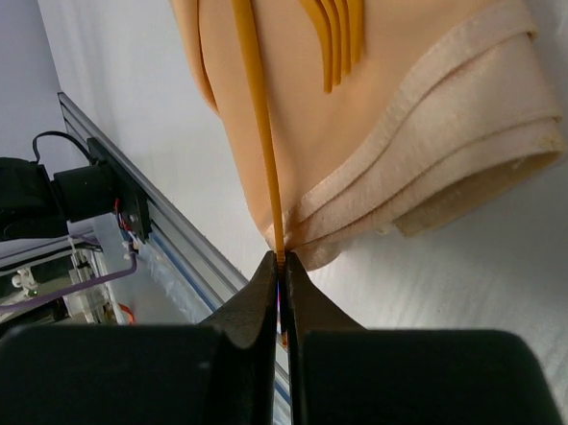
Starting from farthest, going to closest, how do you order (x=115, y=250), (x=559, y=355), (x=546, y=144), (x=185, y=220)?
(x=115, y=250), (x=185, y=220), (x=559, y=355), (x=546, y=144)

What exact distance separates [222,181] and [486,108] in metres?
0.184

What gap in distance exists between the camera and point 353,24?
0.343 feet

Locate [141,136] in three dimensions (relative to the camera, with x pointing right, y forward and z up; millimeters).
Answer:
(-133, 353, 71)

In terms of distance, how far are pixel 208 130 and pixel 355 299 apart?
0.459 ft

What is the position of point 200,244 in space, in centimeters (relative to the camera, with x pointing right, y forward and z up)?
(-6.9, 31.2, -2.6)

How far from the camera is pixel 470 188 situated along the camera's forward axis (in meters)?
0.103

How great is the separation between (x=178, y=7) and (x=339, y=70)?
87 millimetres

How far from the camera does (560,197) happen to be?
9.3 cm

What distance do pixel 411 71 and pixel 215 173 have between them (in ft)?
0.569

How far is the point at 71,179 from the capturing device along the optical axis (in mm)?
425

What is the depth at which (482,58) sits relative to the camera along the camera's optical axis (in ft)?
0.264

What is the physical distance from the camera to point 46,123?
26.82 inches

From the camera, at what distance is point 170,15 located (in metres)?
0.234

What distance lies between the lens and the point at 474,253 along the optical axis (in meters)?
0.116

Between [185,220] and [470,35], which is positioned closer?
[470,35]

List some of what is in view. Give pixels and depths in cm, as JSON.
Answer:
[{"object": "slim utensil", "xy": [258, 109], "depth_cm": 13.3}, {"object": "fork", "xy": [335, 29], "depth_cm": 11.0}]

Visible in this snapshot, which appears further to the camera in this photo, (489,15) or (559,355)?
(559,355)
